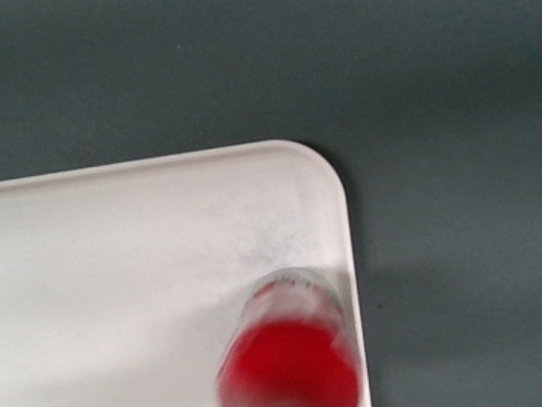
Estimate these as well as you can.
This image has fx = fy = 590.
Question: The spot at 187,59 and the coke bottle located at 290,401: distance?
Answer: About 18.9 cm, straight-line.

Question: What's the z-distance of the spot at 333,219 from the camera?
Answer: Close to 30.1 cm.

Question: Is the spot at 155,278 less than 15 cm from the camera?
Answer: No

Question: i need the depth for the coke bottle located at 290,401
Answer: Around 17.5 cm.

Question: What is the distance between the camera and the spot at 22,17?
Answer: It's roughly 30.4 cm from the lens.

